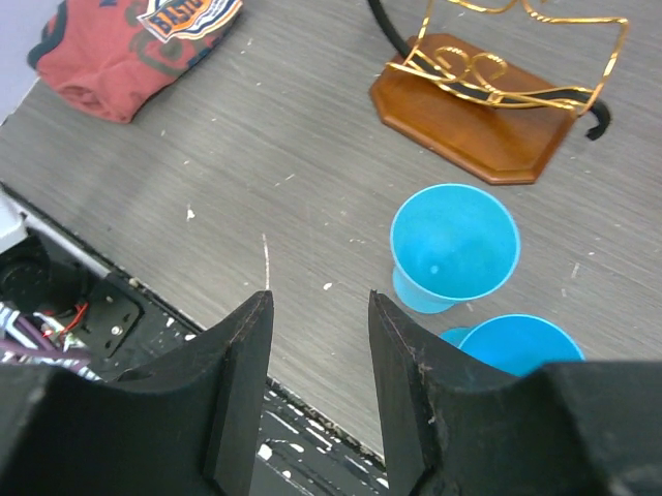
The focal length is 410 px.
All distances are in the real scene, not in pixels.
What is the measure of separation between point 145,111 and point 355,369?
423mm

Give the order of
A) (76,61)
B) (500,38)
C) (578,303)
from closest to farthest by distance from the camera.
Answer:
(578,303) → (500,38) → (76,61)

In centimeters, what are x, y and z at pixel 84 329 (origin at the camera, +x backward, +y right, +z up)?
(-46.6, -27.9, -8.8)

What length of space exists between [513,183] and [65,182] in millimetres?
549

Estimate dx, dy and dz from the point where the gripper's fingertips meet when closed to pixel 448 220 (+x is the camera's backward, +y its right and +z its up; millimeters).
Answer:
(-179, 102, 44)

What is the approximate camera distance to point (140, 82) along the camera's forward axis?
505mm

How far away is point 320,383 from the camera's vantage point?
42.4cm

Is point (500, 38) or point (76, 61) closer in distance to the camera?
point (500, 38)

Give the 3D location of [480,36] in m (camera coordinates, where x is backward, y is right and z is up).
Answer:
(-0.489, 0.189, 0.263)

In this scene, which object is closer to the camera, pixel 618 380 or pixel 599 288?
pixel 618 380

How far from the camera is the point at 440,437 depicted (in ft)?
0.199

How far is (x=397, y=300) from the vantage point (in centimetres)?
43.3

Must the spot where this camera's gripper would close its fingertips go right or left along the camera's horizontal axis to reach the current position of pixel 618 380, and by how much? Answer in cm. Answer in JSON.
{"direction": "right", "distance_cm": 2.7}

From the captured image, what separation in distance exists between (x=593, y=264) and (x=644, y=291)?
0.053 metres

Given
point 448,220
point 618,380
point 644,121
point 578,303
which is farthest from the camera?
point 644,121

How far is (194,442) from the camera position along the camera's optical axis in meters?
0.062

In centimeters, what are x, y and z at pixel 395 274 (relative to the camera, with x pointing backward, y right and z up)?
(-43.0, 7.4, -2.3)

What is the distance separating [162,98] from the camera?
53.2 cm

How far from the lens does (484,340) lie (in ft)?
0.994

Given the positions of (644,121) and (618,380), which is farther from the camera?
(644,121)

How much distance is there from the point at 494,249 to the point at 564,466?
286mm

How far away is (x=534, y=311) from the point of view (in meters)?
0.411

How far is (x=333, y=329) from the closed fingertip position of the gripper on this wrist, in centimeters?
29.3

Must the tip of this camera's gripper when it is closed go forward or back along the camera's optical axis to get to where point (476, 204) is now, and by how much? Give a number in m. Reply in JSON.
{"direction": "forward", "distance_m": 0.143}

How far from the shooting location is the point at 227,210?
48.3 cm

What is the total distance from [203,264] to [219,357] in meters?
0.405

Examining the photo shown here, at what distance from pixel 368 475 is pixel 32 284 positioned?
37.6cm
